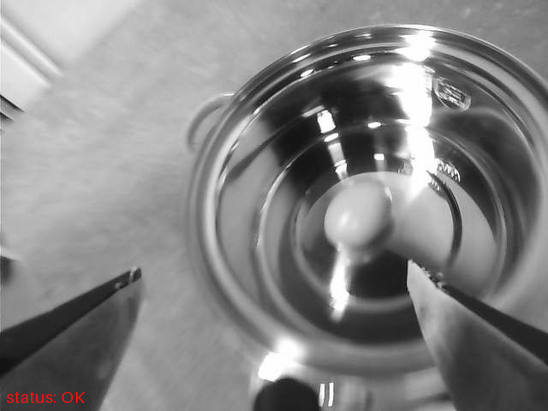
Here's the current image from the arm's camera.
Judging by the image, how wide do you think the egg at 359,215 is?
The breadth of the egg at 359,215 is about 4.8 centimeters.
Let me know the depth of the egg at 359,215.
The range from the camera to the egg at 359,215 is 27.4 centimeters.
